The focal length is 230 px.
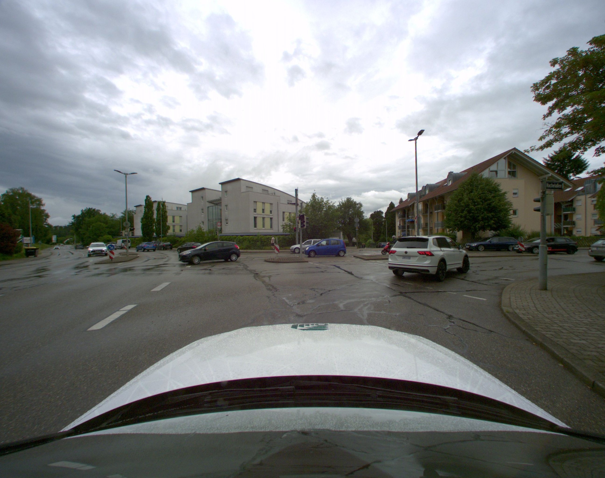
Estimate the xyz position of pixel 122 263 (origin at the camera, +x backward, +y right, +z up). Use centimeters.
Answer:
(-1753, -1423, -196)

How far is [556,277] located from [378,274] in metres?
6.07

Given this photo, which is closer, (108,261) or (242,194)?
(108,261)

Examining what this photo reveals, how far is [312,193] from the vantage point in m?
28.6

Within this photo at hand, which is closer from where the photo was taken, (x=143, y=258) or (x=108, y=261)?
(x=108, y=261)

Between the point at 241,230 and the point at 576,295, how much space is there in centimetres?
4119

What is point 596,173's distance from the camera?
9.75 m

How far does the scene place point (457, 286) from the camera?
7.34 meters

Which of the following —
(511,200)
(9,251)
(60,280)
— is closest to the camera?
(60,280)

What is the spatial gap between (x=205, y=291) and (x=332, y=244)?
41.1 feet

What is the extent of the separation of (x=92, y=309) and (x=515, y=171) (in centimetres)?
4472

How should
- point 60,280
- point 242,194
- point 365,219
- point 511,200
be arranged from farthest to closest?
point 365,219 > point 242,194 > point 511,200 > point 60,280

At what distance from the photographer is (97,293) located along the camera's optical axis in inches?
279

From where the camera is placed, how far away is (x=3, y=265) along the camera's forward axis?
70.2 ft

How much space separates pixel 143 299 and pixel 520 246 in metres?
23.4

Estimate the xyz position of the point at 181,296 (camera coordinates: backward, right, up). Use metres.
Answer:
(-6.38, -3.52, -1.63)

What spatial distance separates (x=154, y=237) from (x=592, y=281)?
7866 cm

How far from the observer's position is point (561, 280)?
760 cm

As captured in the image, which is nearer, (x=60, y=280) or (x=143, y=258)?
(x=60, y=280)

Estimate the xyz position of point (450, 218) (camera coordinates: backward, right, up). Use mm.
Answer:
(-29656, 18795, 2479)

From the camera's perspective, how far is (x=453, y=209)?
97.9 feet

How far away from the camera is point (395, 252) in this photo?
8488 millimetres

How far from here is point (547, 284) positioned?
7.06 metres
